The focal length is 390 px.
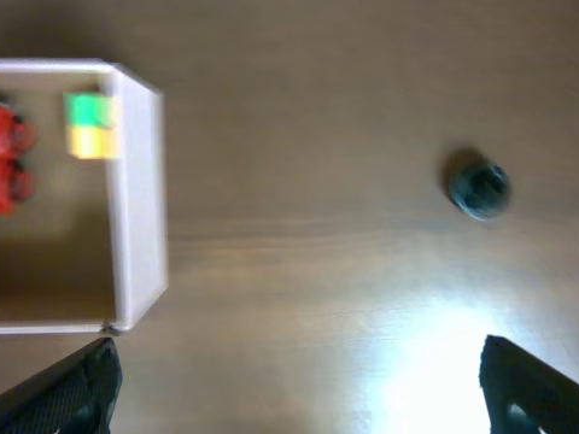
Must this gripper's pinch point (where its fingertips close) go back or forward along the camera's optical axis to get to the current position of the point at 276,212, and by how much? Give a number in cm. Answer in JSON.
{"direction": "forward", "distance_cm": 28.4}

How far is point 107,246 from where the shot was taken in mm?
373

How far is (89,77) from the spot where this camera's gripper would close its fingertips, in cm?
28.3

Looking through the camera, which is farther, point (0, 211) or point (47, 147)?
point (47, 147)

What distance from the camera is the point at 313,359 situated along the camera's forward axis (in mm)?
399

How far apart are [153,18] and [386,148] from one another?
24.6 cm

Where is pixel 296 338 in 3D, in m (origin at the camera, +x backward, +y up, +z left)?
(-0.395, -0.122, -0.007)

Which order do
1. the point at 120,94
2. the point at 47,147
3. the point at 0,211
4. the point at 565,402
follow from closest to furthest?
1. the point at 565,402
2. the point at 120,94
3. the point at 0,211
4. the point at 47,147

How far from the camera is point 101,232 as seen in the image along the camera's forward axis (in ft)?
1.218

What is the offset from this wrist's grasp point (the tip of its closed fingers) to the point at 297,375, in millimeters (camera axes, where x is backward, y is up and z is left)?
(-305, -128, -8)

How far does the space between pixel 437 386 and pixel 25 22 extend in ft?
1.744

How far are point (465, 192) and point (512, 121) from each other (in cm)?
8.9

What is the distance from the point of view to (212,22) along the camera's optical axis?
35.6 centimetres

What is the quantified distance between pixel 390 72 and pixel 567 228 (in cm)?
24.0

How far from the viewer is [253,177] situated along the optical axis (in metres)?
0.374

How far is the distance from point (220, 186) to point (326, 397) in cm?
24.2

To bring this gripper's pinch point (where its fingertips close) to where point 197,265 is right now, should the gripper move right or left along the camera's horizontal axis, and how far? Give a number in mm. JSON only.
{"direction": "left", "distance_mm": 90}

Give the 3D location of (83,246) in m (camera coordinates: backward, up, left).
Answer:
(-0.372, -0.028, 0.196)

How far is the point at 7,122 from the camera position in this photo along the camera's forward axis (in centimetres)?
32.7

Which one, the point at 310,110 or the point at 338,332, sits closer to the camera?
the point at 310,110

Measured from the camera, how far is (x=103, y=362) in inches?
3.45

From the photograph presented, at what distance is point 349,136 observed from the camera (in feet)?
1.223

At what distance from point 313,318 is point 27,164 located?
1.011 feet

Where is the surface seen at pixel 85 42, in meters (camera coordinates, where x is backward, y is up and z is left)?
(-0.353, 0.158, 0.186)

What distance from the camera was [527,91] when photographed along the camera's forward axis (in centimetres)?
37.5

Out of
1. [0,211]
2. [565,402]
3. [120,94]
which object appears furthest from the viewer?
[0,211]
